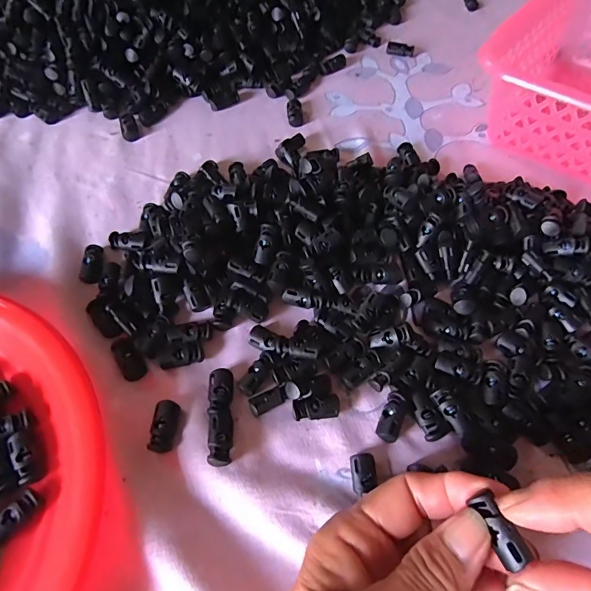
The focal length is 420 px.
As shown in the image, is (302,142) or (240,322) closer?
(240,322)

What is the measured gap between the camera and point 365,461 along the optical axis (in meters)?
0.228

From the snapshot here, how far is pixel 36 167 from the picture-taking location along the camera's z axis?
346 millimetres

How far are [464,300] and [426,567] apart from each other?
0.527 ft

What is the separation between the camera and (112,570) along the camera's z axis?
202mm

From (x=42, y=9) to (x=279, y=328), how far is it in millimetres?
363

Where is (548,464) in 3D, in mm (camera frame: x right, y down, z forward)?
(141, 95, 233)

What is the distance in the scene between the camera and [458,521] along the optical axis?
0.167 metres

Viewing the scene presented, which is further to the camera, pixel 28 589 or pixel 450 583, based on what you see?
pixel 28 589

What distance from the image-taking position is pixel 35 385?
24.6 centimetres

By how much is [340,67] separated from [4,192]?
320mm

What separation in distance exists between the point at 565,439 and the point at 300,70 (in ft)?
1.230

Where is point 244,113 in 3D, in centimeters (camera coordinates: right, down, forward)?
(-4.7, -16.8, 38.5)

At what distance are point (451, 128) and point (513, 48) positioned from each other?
7.2 centimetres

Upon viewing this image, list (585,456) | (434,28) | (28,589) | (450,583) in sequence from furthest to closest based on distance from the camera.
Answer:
(434,28) → (585,456) → (28,589) → (450,583)

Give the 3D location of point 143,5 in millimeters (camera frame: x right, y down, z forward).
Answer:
(-134, -256, 369)

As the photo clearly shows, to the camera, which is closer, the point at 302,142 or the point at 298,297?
the point at 298,297

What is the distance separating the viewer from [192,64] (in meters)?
0.387

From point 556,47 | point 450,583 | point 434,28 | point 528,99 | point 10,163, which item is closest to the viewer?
point 450,583

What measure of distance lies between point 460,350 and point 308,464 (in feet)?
0.382

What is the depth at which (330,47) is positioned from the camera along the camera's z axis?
1.394ft

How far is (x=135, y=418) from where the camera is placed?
23.8 cm

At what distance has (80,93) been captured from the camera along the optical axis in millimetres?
372
